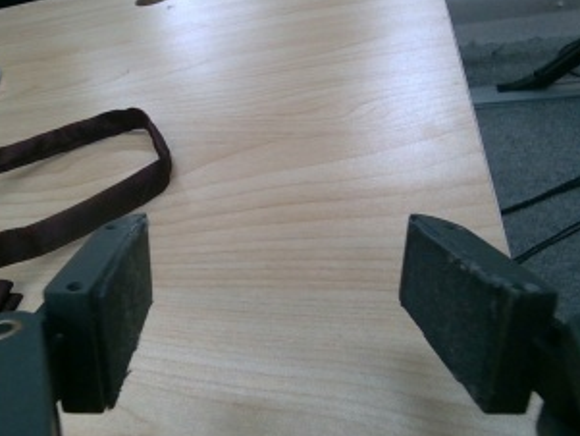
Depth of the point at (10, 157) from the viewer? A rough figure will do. Roughly 23 cm
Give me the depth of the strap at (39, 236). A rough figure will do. Roughly 18 cm
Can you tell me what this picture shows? Two dark gripper fingers are held apart above a light wood-grain tabletop, with a dark looped strap lying on the left and a grey floor with black cables on the right.
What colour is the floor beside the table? Bluish grey
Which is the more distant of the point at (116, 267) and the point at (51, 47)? The point at (51, 47)
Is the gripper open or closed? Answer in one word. Open
